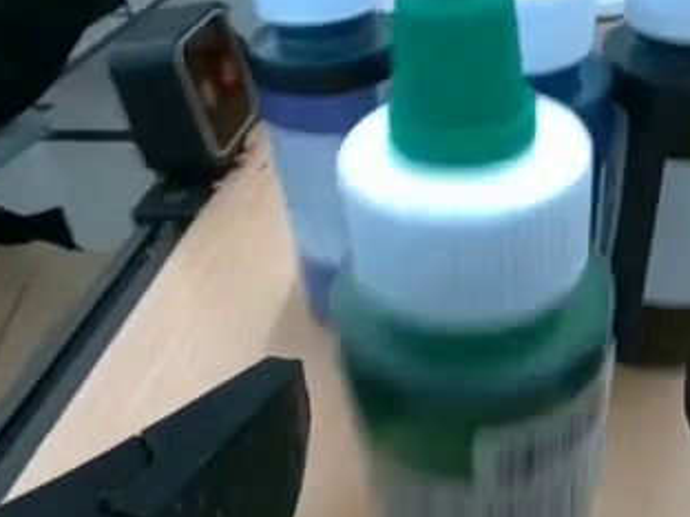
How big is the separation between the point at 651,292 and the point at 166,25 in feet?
0.591

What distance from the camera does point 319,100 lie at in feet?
0.501

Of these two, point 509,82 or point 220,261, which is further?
point 220,261

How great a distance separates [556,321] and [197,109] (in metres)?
0.194

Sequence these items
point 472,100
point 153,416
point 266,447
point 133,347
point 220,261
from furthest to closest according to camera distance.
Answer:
point 220,261
point 133,347
point 153,416
point 266,447
point 472,100

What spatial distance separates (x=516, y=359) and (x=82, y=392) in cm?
14.6

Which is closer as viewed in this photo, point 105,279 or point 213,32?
point 105,279

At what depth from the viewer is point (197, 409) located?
0.275 ft

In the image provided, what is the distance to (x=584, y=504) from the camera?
97 millimetres

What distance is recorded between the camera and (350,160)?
2.96 inches

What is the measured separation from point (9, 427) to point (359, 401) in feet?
0.440

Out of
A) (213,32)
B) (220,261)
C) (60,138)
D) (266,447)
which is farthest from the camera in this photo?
(60,138)

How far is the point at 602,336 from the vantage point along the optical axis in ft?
0.261

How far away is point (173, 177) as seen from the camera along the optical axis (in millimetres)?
263

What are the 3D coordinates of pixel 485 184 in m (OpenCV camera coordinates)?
(0.014, -0.007, 0.068)

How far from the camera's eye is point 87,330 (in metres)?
0.215

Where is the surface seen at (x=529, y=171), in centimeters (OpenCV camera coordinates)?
(1.8, -0.8, 6.8)

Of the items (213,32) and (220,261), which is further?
(213,32)

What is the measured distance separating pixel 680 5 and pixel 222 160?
0.573 feet

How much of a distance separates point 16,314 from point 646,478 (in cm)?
50.3

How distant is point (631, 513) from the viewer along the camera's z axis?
13.9cm

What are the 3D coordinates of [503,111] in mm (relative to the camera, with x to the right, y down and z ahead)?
(15, -14, 67)

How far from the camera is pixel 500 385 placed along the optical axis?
7.5cm
